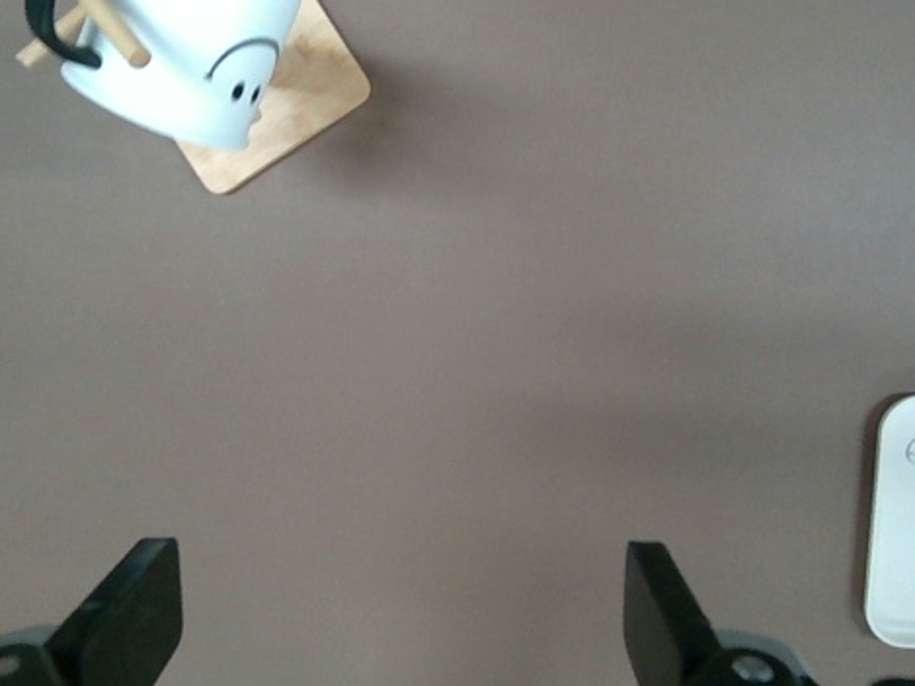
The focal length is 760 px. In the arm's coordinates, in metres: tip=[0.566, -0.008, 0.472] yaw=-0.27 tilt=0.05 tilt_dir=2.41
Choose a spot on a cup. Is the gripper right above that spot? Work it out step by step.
Cup: pixel (213, 10)
Where the gripper would land: (463, 332)
Error right in the image ~ -0.097 m
Error up in the image ~ 0.179 m
Image right, in the arm's axes = (cos(yaw), sin(yaw)) = (cos(-0.27), sin(-0.27)) = (0.964, -0.267)
Image up, in the arm's axes = (-sin(yaw), cos(yaw)) = (0.267, 0.964)
Move = error right * image right + error up * image up = -0.097 * (0.964, -0.267) + 0.179 * (0.267, 0.964) = (-0.046, 0.198) m
Target = tip + move = (0.566, -0.008) + (-0.046, 0.198) = (0.520, 0.190) m
Length of the move = sqrt((-0.046)**2 + 0.198**2) = 0.203 m
Lined up (within 0.02 m)? 0.203 >= 0.02, so no
